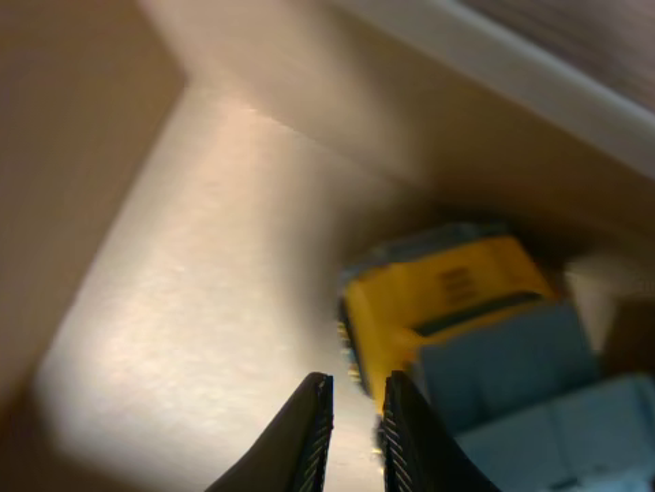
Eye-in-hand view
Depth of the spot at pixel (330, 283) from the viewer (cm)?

16.1 centimeters.

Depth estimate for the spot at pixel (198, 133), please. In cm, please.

16.0 centimeters.

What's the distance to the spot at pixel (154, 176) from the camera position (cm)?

15.9 centimeters.

